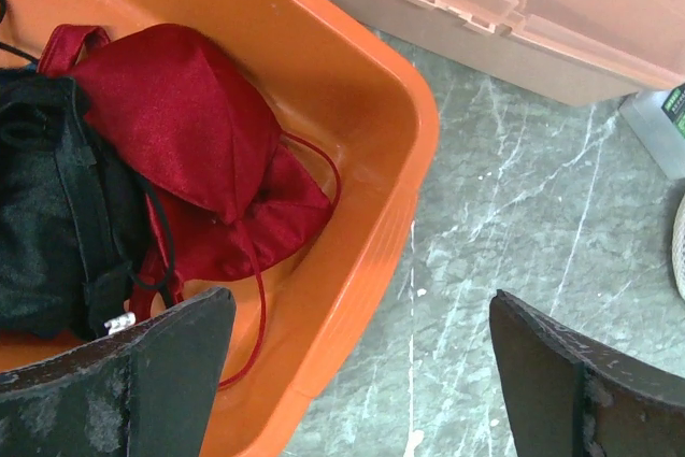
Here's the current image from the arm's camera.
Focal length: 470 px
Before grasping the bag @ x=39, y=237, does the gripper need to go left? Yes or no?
yes
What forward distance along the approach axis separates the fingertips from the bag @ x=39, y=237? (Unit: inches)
The bag @ x=39, y=237: 2.6 inches.
